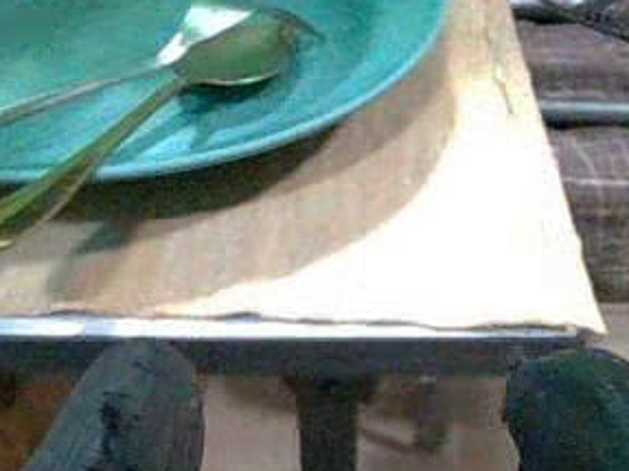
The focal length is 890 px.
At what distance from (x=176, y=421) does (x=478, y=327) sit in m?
0.172

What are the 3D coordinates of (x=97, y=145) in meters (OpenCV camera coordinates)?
(-0.062, -0.025, 0.255)

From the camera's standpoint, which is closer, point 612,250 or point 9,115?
point 9,115

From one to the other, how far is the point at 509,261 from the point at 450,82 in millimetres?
99

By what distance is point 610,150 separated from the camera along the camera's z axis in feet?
2.551

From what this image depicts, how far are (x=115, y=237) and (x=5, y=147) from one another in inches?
1.93

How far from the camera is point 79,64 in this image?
0.348m

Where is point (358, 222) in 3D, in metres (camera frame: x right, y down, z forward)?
(0.014, -0.003, 0.283)

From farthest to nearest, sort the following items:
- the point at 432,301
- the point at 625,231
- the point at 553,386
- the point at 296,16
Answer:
the point at 625,231, the point at 296,16, the point at 432,301, the point at 553,386

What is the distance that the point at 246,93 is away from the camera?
326mm

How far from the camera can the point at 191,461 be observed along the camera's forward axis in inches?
3.75

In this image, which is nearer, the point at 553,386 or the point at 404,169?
the point at 553,386

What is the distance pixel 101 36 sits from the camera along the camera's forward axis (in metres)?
0.362

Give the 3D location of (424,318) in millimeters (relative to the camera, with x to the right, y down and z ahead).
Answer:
(31, 24, 251)

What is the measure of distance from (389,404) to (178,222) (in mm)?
755

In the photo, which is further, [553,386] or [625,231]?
[625,231]

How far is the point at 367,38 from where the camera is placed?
33.2 centimetres

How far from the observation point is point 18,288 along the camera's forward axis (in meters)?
0.263

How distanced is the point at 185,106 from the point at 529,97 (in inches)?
5.02

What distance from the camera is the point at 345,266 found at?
0.268 m

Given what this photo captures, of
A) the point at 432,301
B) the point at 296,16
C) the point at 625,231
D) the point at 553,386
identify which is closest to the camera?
the point at 553,386

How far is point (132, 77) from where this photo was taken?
327mm

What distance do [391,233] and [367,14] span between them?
10.7 cm
